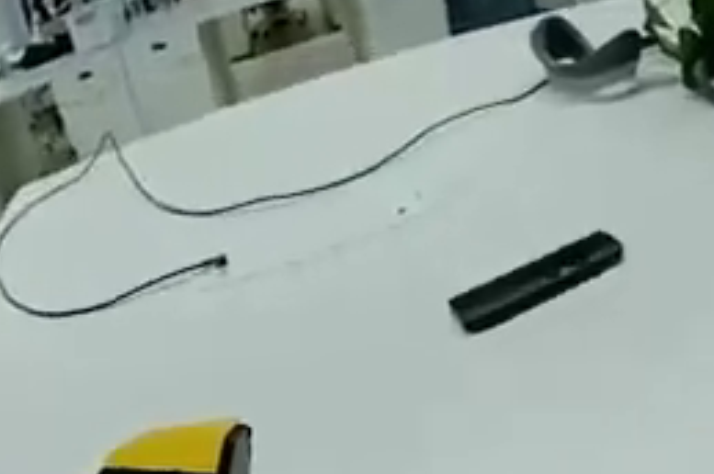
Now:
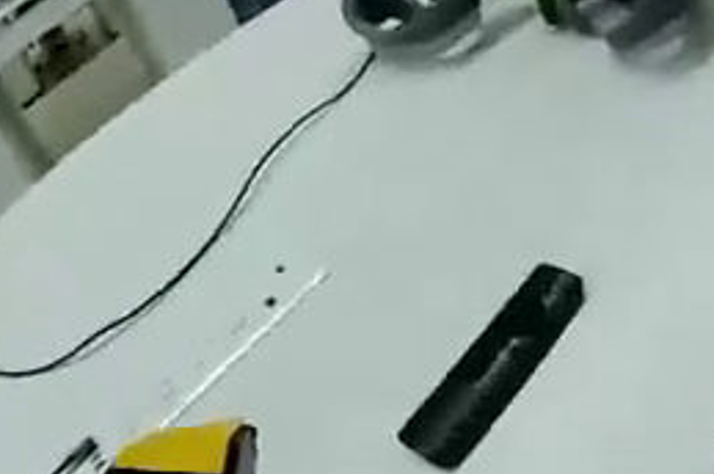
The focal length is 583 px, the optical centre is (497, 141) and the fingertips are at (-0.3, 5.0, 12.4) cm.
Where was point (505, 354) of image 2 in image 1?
[548, 278]
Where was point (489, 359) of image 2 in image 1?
[534, 277]
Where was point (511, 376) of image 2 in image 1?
[546, 290]
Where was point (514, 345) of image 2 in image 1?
[557, 275]
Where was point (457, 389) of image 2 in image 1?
[504, 287]
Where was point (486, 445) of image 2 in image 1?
[507, 327]
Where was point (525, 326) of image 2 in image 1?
[568, 265]
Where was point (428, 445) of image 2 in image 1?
[468, 315]
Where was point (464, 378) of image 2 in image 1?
[511, 283]
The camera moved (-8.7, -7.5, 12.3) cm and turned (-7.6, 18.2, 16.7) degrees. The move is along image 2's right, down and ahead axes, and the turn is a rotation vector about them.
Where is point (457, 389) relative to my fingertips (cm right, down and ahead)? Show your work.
Match in image 1: (504, 287)
Lens distortion: too large to triangulate
Depth by eye ≈ 32.0 cm
Right of the camera ≈ -2.4 cm
Down from the camera ≈ 14.5 cm
From the fingertips = (right, down, depth) − fingertips = (-2.4, 14.5, 32.0) − (-0.3, 5.0, 12.4) = (-2.1, 9.5, 19.6) cm
Would the fingertips close on that exact spot? no
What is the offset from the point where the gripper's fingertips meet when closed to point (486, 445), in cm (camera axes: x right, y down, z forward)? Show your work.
Match in image 1: (507, 327)
Lens distortion: too large to triangulate
Depth by eye ≈ 29.7 cm
Right of the camera ≈ -0.6 cm
Down from the camera ≈ 17.1 cm
From the fingertips = (right, down, depth) − fingertips = (-0.6, 17.1, 29.7) − (-0.3, 5.0, 12.4) = (-0.3, 12.1, 17.3) cm
Would the fingertips close on that exact spot? no
